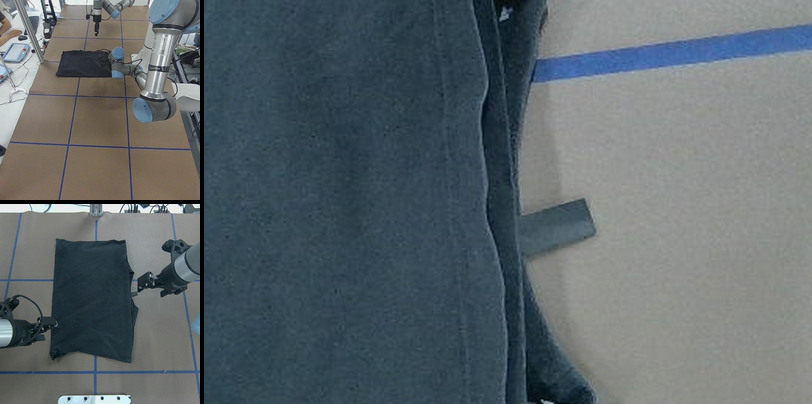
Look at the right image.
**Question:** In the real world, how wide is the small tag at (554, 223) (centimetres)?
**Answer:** Around 1.8 centimetres, I'd say.

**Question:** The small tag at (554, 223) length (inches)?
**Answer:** I'd say 1.2 inches.

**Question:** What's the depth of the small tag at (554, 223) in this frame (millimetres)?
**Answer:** I'd say 309 millimetres.

